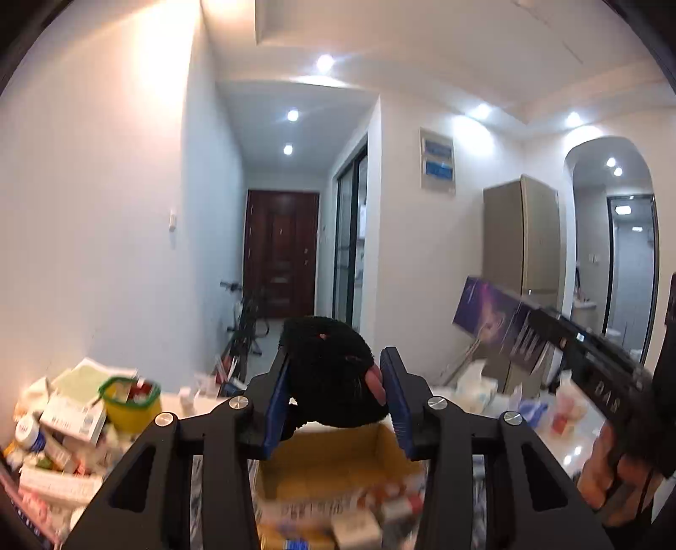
what depth is the surface at 287,175 at
Measure in meters.
=> Maybe 4.00 meters.
Which is farther from the spot the photo was taken from, the surface at 462,140 or the surface at 164,270?
=> Farther: the surface at 462,140
Does the surface at 243,239 sit beyond the 2 meters mark from the camera?
=> yes
what is distance of the surface at 496,174 to the camera
Measure in meters.
=> Depth: 1.87 meters.
Estimate the real-world distance between the surface at 243,239 and the surface at 496,174. Measure in meters.
=> roughly 3.59 meters
In the actual world, the surface at 269,158 is how far from the surface at 462,140? Measure in meters.
=> Somewhere around 2.54 meters.
From the camera, how far is the surface at 325,301? Measure in meters.
=> 3.79 meters or so.
Could you work out the distance between the surface at 287,175 and the surface at 325,301? Measure in meters.
=> Roughly 2.16 meters.
